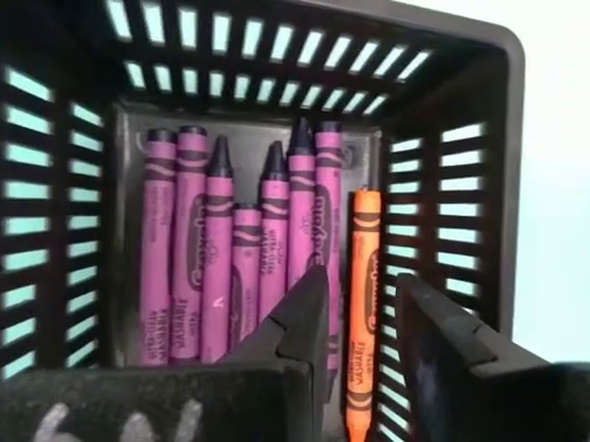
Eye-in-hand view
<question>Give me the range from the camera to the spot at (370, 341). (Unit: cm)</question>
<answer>about 14.2 centimeters</answer>
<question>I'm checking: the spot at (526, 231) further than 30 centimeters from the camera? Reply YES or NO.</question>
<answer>NO</answer>
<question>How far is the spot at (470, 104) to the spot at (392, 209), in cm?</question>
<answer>about 4.8 centimeters</answer>
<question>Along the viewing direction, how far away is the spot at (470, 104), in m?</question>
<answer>about 0.104 meters</answer>
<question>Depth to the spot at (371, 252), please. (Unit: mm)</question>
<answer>about 141 millimeters</answer>
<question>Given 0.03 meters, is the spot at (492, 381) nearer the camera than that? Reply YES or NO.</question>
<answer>NO</answer>
